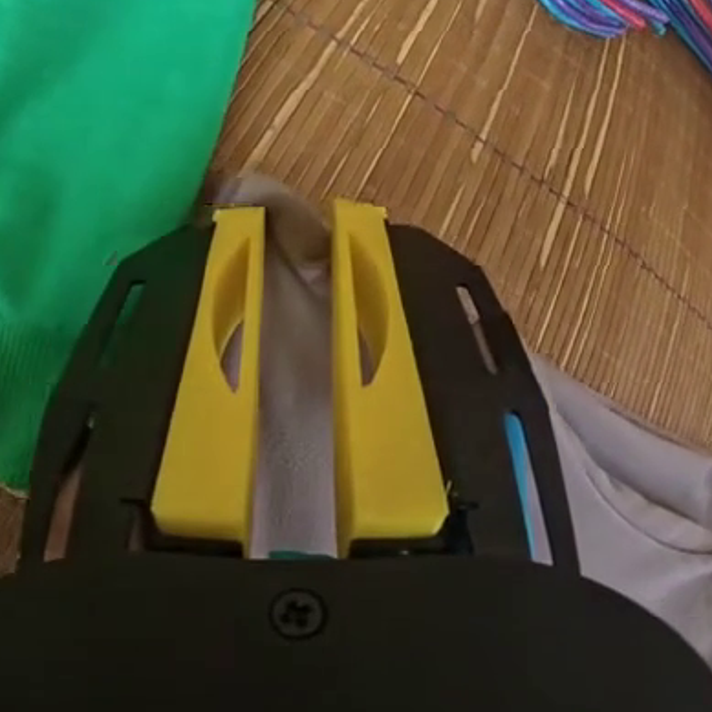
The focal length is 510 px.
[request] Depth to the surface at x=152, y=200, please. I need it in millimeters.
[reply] 196
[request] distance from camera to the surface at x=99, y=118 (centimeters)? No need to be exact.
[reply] 19
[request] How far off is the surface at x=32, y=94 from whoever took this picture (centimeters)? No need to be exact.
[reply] 17
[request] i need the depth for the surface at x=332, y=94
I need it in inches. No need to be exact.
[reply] 10
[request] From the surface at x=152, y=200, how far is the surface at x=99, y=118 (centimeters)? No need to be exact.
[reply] 5
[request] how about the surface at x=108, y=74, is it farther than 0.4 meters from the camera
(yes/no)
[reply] no
